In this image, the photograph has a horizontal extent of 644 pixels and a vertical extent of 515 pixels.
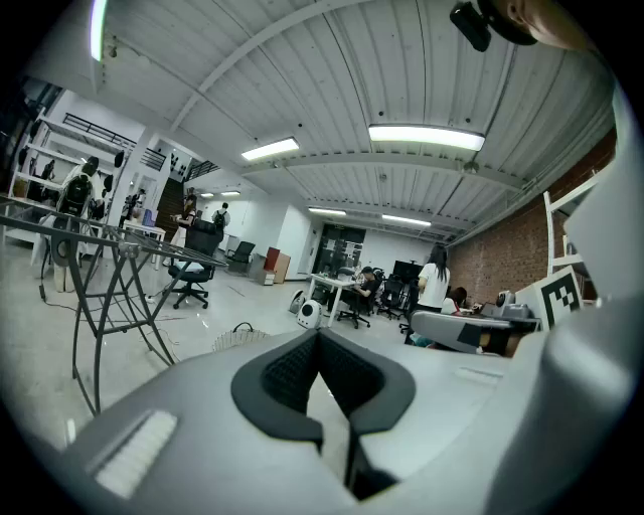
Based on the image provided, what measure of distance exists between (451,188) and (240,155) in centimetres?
449.6

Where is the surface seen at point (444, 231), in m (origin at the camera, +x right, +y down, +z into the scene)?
(3.755, -0.672, 3.637)

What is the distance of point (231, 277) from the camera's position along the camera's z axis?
3654 millimetres

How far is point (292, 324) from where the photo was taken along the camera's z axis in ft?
7.017

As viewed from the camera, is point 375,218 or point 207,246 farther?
point 375,218

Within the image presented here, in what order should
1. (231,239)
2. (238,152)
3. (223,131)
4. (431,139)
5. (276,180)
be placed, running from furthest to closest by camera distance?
(231,239)
(276,180)
(238,152)
(223,131)
(431,139)

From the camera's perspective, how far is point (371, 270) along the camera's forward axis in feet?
9.261

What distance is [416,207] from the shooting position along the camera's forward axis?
3352mm

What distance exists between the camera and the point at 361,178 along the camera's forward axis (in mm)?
2929

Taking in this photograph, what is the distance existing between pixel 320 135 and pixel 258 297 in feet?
10.161

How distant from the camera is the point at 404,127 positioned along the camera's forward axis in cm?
112.1

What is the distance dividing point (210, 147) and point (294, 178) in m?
2.223

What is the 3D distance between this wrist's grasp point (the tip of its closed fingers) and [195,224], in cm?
252.5

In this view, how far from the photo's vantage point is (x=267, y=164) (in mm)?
3146

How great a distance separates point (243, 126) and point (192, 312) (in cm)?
300.9

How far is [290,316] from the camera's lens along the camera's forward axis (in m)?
2.407

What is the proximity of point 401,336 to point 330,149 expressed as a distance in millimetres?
3690

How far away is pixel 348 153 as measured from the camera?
7.427ft

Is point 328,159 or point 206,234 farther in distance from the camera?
point 328,159

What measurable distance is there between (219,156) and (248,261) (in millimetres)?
2885

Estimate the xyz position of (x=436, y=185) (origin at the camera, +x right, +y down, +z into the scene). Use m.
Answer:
(2.245, -1.294, 2.248)

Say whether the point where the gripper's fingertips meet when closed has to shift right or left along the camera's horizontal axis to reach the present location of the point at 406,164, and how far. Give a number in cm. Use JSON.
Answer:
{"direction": "right", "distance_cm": 132.0}

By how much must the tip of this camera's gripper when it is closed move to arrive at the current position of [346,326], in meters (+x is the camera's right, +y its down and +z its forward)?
(0.546, 1.240, 2.439)

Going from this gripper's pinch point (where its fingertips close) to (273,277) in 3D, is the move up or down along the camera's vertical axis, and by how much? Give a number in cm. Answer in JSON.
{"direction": "down", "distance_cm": 55.6}

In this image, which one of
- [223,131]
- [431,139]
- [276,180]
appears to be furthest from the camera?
[276,180]

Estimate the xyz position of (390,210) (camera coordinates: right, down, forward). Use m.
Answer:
(2.054, -1.209, 3.816)

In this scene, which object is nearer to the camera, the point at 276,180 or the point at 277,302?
the point at 277,302
